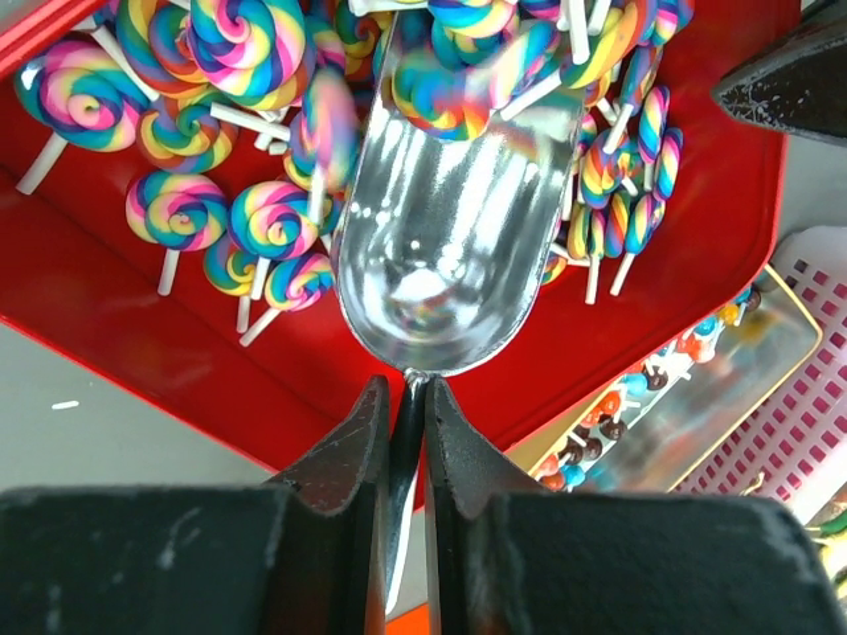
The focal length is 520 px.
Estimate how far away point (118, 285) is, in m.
0.156
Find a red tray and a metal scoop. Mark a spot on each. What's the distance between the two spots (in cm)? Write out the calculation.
Red tray: at (81, 277), depth ~ 14.5 cm
Metal scoop: at (445, 234), depth ~ 13.6 cm
Difference in the image plane ~ 10.3 cm
Depth difference = 14.5 - 13.6 = 0.9 cm
Total distance = sqrt(difference in the image plane**2 + depth difference**2) = sqrt(10.3**2 + 0.9**2) = 10.3 cm
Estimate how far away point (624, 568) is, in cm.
3.1
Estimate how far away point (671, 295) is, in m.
0.212
